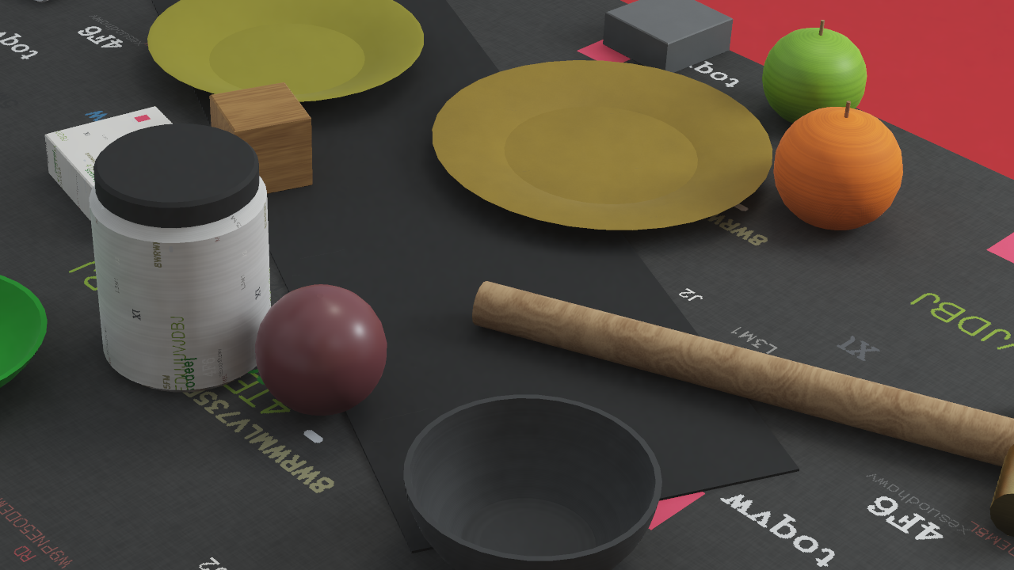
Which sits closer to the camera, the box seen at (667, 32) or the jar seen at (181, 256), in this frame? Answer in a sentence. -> The closer one is the jar.
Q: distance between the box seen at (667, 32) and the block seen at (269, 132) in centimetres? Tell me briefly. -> Estimated: 32 centimetres.
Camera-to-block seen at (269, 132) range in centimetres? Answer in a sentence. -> Its depth is about 113 centimetres.
